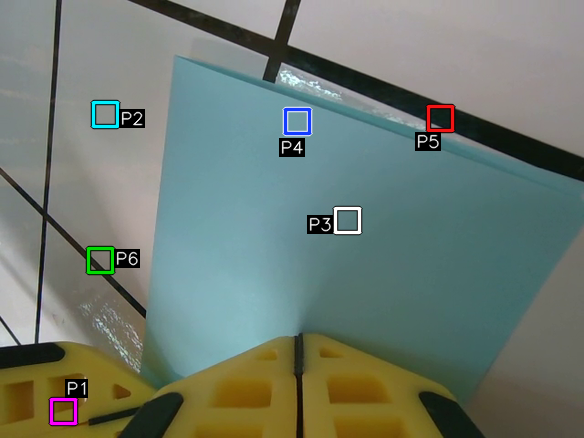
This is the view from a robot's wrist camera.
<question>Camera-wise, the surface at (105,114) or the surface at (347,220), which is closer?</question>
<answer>The surface at (347,220)</answer>
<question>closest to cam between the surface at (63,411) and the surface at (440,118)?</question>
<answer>The surface at (440,118)</answer>
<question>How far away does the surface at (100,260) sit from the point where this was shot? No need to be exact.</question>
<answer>About 14 cm</answer>
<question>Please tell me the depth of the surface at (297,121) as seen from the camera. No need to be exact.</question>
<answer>About 8 cm</answer>
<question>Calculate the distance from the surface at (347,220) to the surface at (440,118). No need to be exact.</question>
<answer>About 3 cm</answer>
